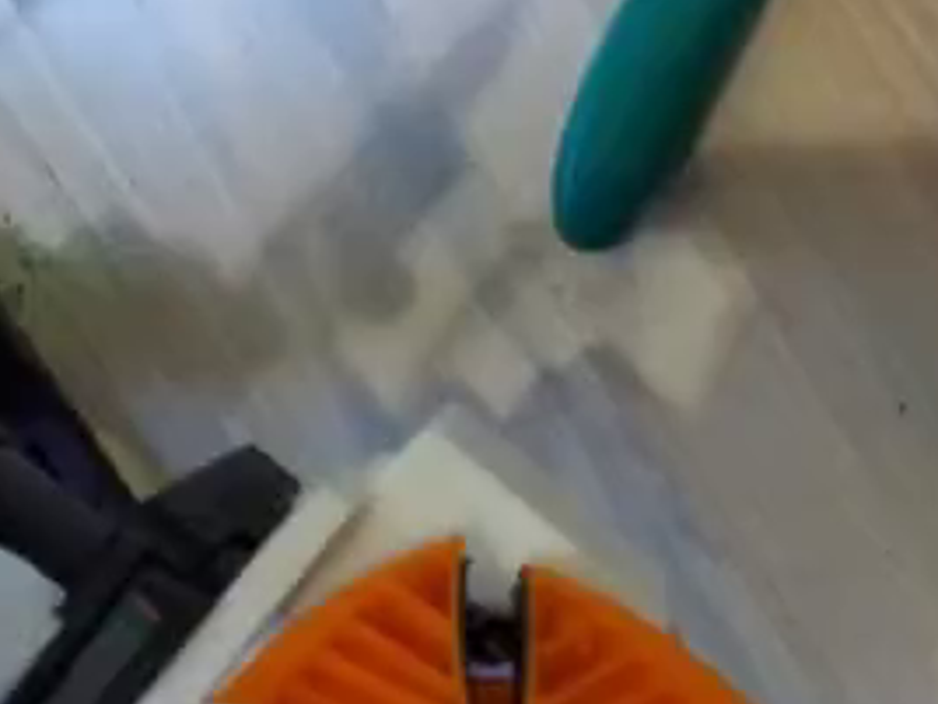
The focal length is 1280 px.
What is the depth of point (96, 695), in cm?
19.7
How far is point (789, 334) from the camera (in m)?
0.35
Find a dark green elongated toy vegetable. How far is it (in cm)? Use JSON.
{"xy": [680, 33], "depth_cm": 30.9}
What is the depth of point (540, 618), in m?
0.18
